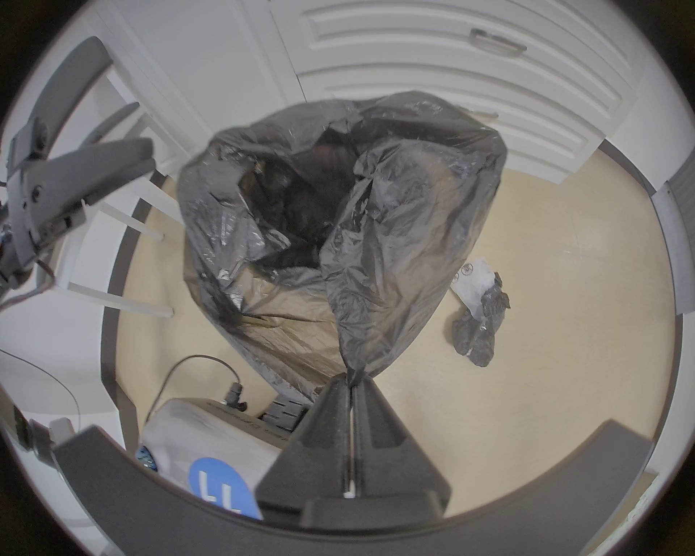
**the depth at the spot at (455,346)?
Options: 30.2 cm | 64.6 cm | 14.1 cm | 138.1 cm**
30.2 cm

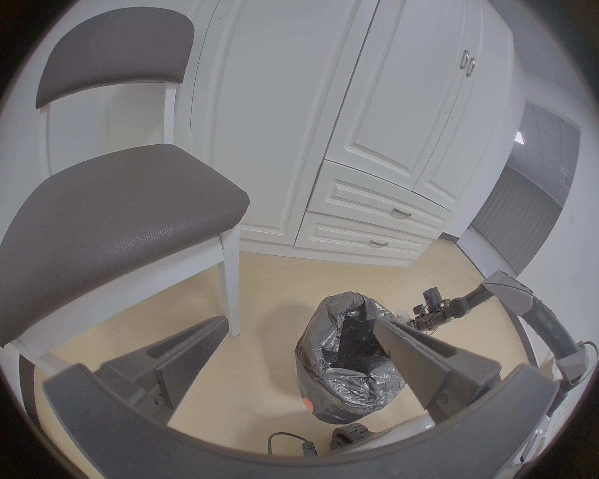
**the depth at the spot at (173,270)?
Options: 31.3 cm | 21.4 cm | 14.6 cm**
14.6 cm

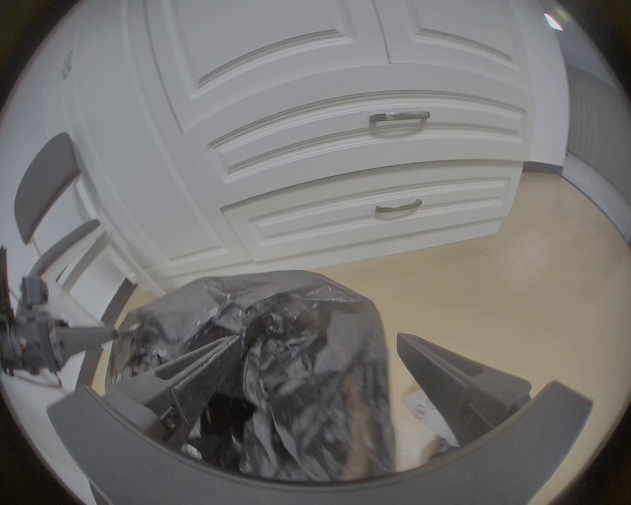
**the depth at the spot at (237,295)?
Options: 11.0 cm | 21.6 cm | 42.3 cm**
11.0 cm

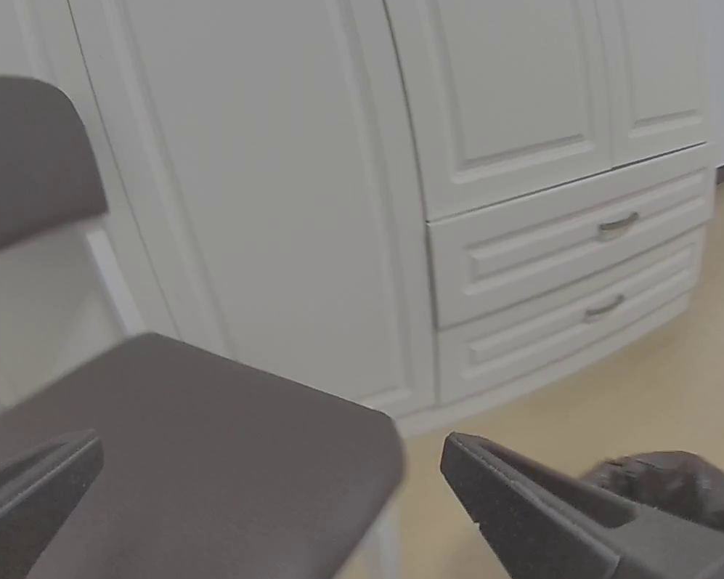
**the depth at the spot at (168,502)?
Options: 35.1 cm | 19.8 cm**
19.8 cm

